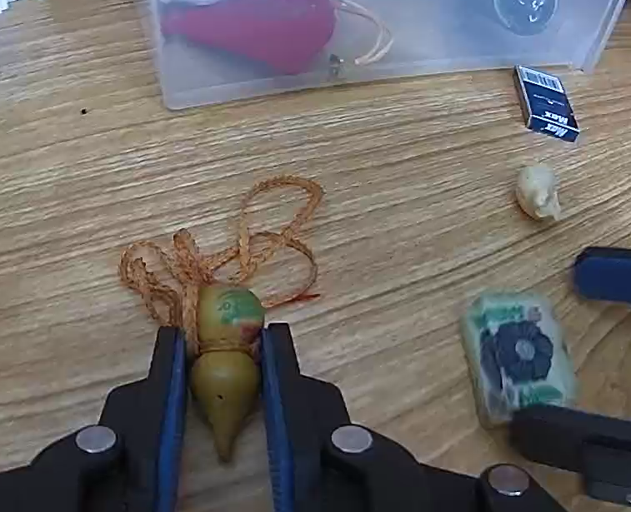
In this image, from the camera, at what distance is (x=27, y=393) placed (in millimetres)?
114

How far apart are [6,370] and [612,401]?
0.179m

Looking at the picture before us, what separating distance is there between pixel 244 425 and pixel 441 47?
0.181 metres

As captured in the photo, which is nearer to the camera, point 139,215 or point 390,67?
point 139,215

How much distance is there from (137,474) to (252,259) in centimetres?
8.6

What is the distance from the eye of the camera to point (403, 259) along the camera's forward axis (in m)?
0.161

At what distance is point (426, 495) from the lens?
7.1 cm

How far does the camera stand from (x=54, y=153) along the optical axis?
6.51 inches

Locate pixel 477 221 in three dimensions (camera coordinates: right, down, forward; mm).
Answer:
(58, -12, 177)

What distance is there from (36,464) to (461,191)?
0.535ft

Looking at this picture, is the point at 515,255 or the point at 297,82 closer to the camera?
the point at 515,255

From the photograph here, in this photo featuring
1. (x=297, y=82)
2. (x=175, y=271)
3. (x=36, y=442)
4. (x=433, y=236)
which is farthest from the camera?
(x=297, y=82)

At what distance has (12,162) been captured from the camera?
15.9cm

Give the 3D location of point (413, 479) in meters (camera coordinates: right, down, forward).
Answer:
(0.016, 0.035, 0.074)

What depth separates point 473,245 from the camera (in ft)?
0.556

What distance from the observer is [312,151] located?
0.606ft

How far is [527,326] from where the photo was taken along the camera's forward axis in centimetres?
13.6

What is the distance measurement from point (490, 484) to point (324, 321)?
0.251ft

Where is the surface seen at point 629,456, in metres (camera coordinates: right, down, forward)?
(0.072, 0.045, 0.093)

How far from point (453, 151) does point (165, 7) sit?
0.399ft

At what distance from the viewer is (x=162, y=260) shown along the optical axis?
14.6 centimetres

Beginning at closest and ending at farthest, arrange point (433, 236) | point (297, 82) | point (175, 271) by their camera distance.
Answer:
point (175, 271), point (433, 236), point (297, 82)

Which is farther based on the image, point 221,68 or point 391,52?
point 391,52
